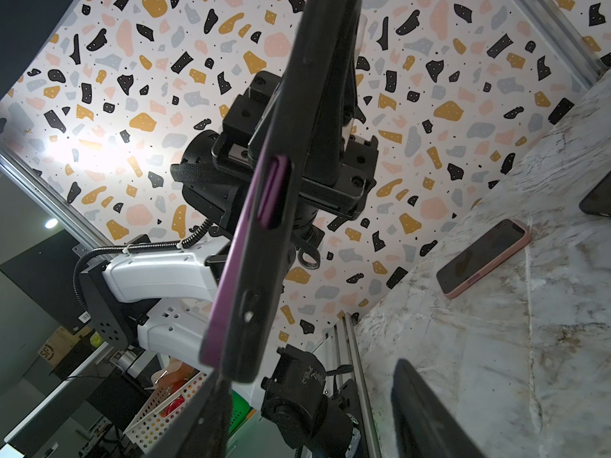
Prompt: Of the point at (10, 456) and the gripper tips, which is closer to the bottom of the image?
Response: The point at (10, 456).

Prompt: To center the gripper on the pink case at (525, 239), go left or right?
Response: Right.

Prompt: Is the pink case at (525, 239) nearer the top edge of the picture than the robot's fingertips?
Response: Yes.

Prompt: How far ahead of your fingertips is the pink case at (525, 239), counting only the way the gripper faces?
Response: 285mm.

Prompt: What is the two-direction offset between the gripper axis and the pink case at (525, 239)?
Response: Right: 308mm; down: 132mm.

